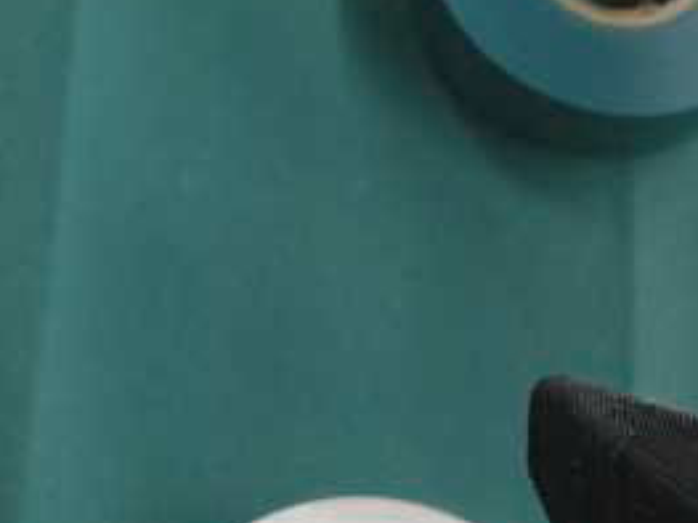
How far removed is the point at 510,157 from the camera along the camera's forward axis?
12.38 inches

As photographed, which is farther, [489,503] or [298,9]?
[298,9]

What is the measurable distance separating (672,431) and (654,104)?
0.572 ft

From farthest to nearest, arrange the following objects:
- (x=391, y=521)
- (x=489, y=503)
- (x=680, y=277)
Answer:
1. (x=680, y=277)
2. (x=489, y=503)
3. (x=391, y=521)

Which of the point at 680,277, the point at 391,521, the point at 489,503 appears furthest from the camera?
the point at 680,277

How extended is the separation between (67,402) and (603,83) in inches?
4.32

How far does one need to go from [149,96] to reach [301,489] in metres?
0.077

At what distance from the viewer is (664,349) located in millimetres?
307

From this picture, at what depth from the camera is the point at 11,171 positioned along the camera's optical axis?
295 millimetres

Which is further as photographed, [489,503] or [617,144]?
[617,144]

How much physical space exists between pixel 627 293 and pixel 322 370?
2.30 inches

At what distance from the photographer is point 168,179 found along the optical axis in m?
0.300

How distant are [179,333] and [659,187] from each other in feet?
0.310

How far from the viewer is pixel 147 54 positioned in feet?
1.011

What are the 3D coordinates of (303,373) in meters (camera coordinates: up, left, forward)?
(-0.019, 0.008, 0.292)

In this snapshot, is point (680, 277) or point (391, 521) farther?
point (680, 277)

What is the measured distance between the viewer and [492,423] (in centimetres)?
29.5

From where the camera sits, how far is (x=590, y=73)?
304mm

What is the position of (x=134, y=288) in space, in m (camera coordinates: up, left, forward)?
(-0.005, 0.037, 0.292)

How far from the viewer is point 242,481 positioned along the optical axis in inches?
11.14

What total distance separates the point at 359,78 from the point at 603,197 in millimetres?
50

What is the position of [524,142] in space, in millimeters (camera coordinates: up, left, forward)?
(22, -32, 316)

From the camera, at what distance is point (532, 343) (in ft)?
0.990
